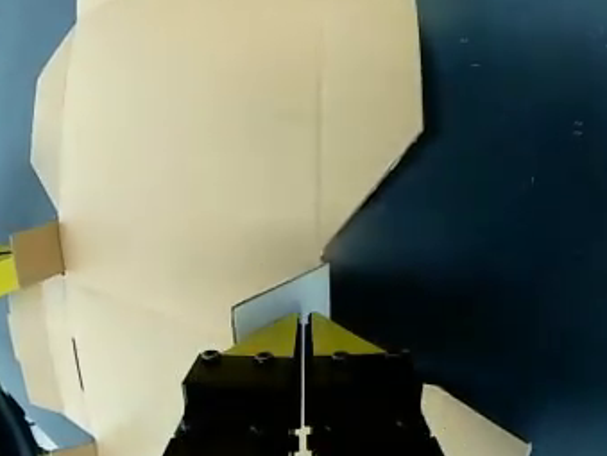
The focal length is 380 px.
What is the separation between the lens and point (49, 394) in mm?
255

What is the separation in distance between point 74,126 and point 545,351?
26.7cm

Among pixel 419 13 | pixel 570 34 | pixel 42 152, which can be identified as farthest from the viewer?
pixel 42 152

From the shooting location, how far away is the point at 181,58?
0.154 m

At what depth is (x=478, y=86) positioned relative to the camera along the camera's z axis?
0.100 metres

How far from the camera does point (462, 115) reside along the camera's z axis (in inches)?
4.09

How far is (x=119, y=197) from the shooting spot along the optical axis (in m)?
0.182

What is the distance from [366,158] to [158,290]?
11.9cm

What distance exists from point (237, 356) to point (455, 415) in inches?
3.18

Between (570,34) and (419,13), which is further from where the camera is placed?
(419,13)

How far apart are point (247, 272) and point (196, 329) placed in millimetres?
44

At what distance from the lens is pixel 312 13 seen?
0.121 metres

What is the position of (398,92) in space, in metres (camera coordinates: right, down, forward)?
(0.030, -0.043, 0.112)

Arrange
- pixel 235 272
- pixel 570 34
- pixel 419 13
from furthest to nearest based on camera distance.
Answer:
pixel 235 272 > pixel 419 13 > pixel 570 34

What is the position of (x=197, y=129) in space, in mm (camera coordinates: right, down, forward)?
(-45, -41, 152)

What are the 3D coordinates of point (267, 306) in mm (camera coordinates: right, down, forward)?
(-10, 23, 108)

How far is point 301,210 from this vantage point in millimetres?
132

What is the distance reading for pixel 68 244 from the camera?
0.214 metres

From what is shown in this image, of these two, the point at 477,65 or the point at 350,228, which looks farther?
the point at 350,228

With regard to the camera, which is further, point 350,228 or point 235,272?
point 235,272

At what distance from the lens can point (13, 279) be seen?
0.181 metres

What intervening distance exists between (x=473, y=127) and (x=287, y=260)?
7.9 cm
